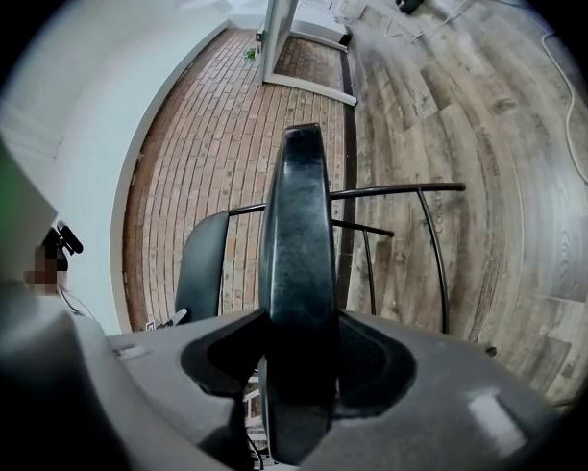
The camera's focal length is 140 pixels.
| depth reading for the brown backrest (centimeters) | not visible |
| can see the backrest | true |
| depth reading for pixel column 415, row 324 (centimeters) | 39 |
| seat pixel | column 297, row 249 |
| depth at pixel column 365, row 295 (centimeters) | 71 |
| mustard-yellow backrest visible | false |
